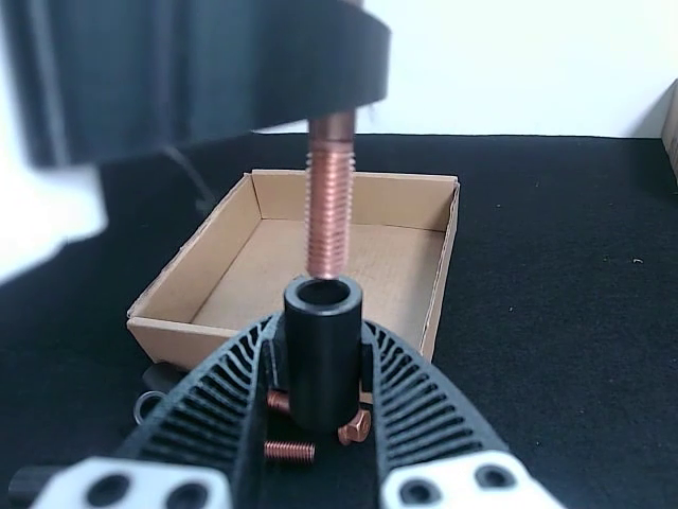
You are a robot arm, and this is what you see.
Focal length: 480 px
<question>Looking at this photo, what's the depth of the point at (596,331)? Use mm. Answer in JSON.</question>
<answer>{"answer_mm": 255}</answer>
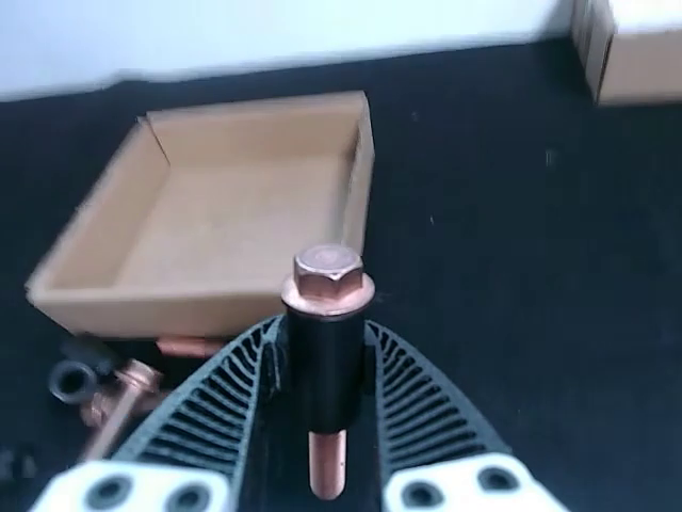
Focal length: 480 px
<question>Looking at this photo, what's the depth of the point at (518,131)? Use mm. Answer in JSON.</question>
<answer>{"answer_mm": 334}</answer>
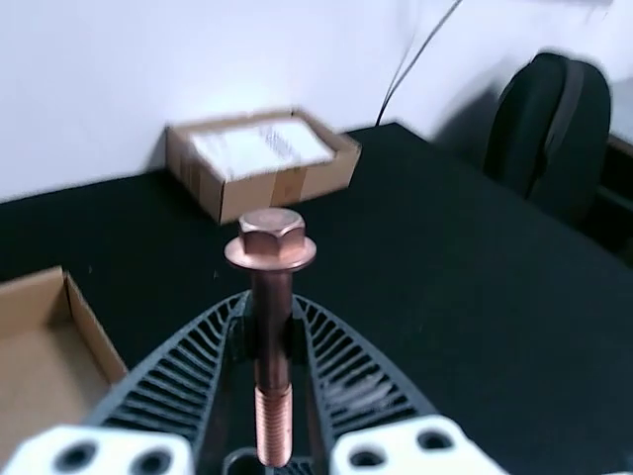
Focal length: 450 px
<question>Looking at this photo, what's the depth of the point at (429,350)? Use mm. Answer in JSON.</question>
<answer>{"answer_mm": 443}</answer>
